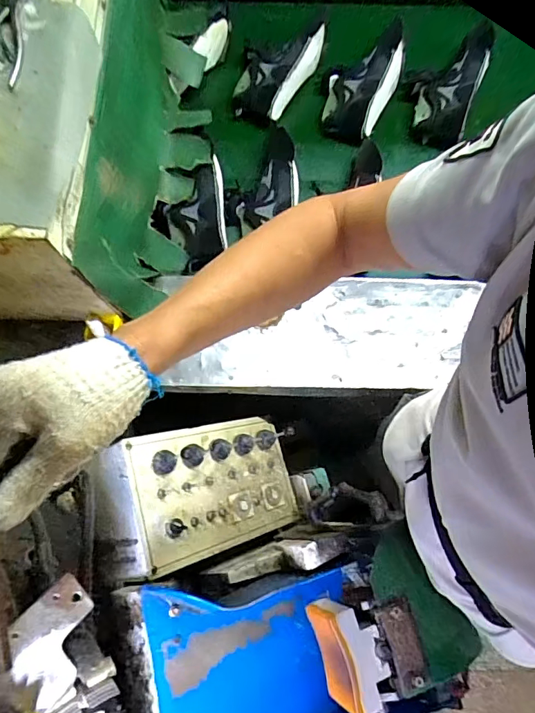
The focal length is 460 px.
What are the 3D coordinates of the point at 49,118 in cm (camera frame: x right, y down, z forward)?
(-29.0, -31.7, 61.3)

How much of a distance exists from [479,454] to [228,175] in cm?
87.2

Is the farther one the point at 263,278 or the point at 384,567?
the point at 384,567

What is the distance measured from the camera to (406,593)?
1.727 ft

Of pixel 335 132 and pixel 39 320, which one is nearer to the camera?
pixel 39 320

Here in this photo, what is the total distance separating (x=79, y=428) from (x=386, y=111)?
1.095 m

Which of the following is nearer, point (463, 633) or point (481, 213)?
point (481, 213)

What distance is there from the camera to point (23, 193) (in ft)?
1.971

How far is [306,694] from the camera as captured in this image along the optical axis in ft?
2.380

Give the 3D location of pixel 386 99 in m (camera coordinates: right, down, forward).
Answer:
(0.281, -0.606, 1.085)

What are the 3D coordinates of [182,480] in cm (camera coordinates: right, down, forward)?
(-14.6, 21.4, 79.7)

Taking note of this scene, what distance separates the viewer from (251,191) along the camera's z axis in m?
0.969

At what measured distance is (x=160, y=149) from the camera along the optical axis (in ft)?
2.946

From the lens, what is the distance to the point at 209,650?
0.661m

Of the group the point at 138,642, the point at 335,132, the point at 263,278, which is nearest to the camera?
the point at 263,278

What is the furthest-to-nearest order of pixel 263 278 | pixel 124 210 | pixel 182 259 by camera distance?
1. pixel 182 259
2. pixel 124 210
3. pixel 263 278

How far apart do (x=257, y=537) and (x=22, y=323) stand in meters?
0.616

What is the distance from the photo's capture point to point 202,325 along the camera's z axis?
0.360 metres

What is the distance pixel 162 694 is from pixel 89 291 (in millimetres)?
587

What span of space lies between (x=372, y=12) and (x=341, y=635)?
52.55 inches

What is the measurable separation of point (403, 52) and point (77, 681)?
50.59 inches

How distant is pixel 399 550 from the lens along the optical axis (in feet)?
1.802

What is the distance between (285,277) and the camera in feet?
1.317
